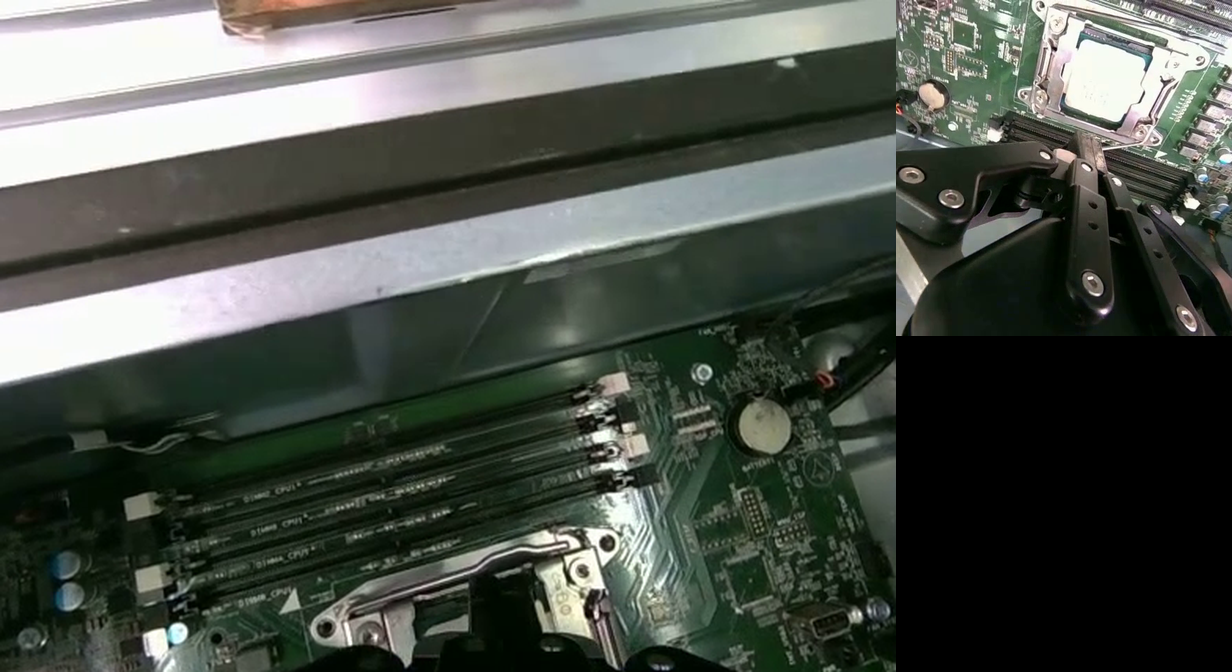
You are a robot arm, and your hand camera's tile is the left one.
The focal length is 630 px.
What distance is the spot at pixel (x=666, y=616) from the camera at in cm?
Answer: Maybe 20.3 centimetres.
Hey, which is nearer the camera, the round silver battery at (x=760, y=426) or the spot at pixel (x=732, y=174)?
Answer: The spot at pixel (x=732, y=174) sits closer.
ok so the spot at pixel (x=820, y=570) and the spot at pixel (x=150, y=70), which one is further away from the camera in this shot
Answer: The spot at pixel (x=150, y=70), it's more distant.
